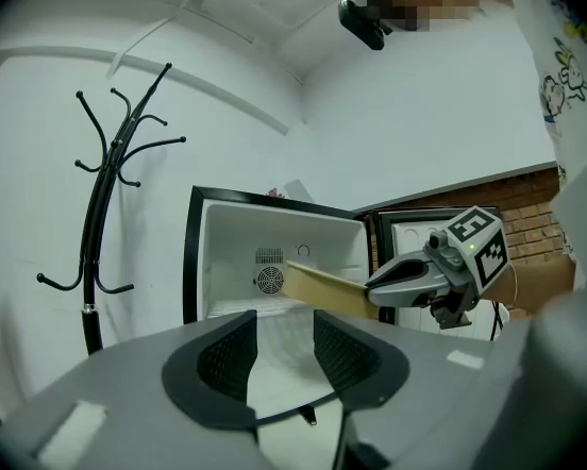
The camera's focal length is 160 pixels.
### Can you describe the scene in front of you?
A white-walled room holds an open, empty-looking white compartment with a dark frame, which looks like a small fridge, with a black coat rack standing to its left. On the right, another gripper with black and white square markers on it holds a flat yellowish object, and part of a brick wall shows behind it. Your own dark gripper fingers are at the bottom of the view.

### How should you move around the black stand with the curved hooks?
Keep clear of its protruding hooks so you don't snag them and tip the stand over.

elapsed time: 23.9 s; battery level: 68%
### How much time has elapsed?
The elapsed time is 23.9 s.

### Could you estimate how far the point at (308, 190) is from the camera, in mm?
That's 1064 mm.

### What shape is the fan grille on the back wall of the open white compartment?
Round.

